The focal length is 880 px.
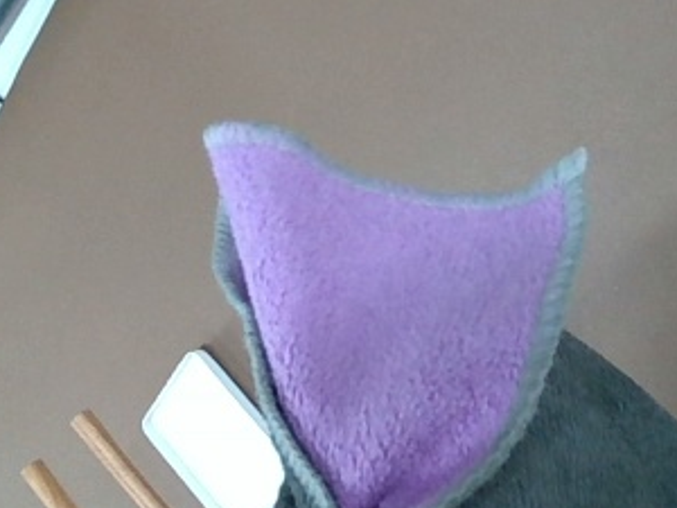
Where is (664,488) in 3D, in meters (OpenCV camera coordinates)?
(0.071, 0.051, 0.185)

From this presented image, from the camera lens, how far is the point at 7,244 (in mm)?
749

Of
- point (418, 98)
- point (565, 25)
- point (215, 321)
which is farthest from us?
point (215, 321)

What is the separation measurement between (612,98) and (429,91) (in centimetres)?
10.6

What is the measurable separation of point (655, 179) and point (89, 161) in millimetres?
420

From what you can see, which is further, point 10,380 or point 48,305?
point 10,380

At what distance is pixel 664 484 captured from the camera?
0.185 m

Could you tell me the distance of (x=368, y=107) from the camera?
518 mm

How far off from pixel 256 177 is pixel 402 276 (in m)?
0.030

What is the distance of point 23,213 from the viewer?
728mm

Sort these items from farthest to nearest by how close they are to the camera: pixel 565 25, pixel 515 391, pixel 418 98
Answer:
pixel 418 98 → pixel 565 25 → pixel 515 391

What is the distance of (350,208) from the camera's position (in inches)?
5.82

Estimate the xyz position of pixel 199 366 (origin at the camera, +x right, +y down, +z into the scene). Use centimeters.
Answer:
(-10.0, 8.2, 64.4)

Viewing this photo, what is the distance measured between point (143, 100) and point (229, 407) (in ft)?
0.739

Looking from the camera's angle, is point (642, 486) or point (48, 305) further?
point (48, 305)

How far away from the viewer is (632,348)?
460 mm

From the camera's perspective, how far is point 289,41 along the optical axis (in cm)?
53.9

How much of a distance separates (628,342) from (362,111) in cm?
20.3

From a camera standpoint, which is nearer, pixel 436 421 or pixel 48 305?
pixel 436 421

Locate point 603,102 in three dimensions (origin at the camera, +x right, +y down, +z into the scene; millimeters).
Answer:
(136, -77, 438)

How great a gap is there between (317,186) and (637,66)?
1.070ft

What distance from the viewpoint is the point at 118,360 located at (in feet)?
2.315

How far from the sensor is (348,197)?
0.148 metres
